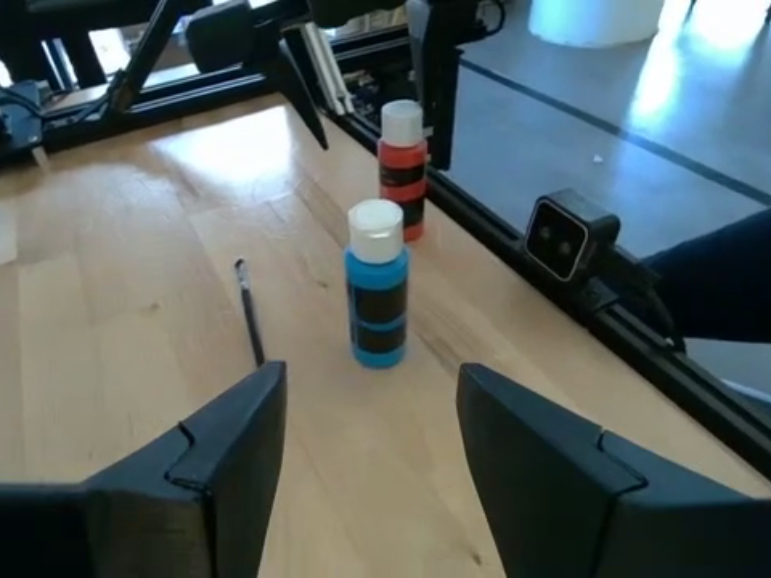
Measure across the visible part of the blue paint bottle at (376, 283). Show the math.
Actual size ~ 3.1 cm
Opposite edges: (347, 283), (407, 283)
Size in pixels = 407 - 347 = 60 px
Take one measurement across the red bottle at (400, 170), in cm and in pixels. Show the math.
Actual size ~ 3.1 cm
Opposite edges: (379, 170), (424, 170)
Size in pixels = 424 - 379 = 45 px
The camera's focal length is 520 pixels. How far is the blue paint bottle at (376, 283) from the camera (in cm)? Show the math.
Distance = focal length * actual size / size in pixels = 520 * 3.1 / 60 = 26.9 cm
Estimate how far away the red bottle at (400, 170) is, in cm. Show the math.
Distance = focal length * actual size / size in pixels = 520 * 3.1 / 45 = 35.8 cm
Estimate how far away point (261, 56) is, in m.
0.302
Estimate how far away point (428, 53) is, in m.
0.321
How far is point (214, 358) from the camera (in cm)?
32.7
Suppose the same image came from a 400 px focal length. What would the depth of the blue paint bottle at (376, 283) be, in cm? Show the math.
Distance = focal length * actual size / size in pixels = 400 * 3.1 / 60 = 20.7 cm
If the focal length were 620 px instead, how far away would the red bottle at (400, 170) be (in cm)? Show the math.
Distance = focal length * actual size / size in pixels = 620 * 3.1 / 45 = 42.7 cm
